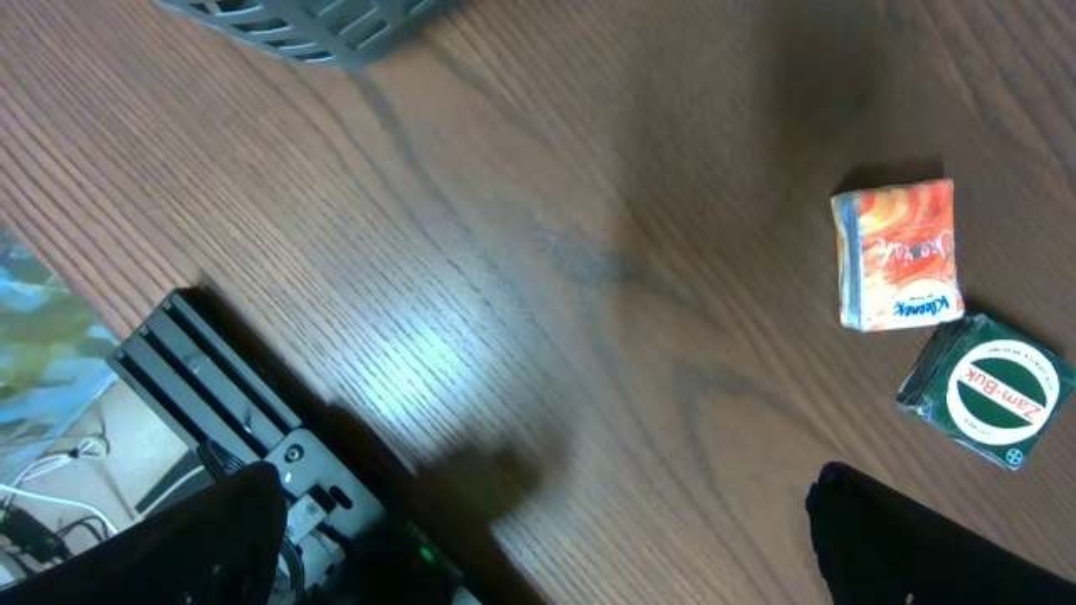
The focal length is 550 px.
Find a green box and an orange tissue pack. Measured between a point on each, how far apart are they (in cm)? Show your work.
Green box: pixel (987, 385), depth ~ 28.2 cm
Orange tissue pack: pixel (895, 219), depth ~ 27.1 cm
Difference across the image ~ 10.2 cm
Depth difference = 28.2 - 27.1 = 1.1 cm
Total distance = sqrt(difference across the image**2 + depth difference**2) = sqrt(10.2**2 + 1.1**2) = 10.3 cm
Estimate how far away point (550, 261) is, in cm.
31.2
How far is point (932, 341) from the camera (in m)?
0.301
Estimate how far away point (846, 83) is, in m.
0.298
